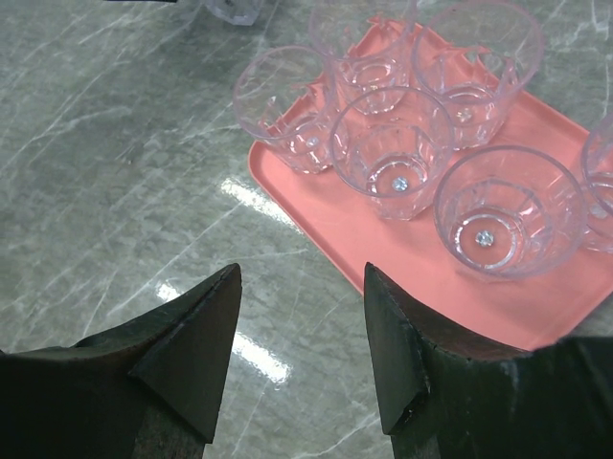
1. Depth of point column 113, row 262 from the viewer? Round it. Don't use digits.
Sixteen inches.
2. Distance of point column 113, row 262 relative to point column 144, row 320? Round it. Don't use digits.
Fourteen inches.
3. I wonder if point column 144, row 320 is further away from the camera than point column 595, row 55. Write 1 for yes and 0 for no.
0
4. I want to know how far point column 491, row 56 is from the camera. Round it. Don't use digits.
Thirteen inches.
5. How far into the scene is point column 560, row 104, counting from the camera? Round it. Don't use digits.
Thirteen inches.
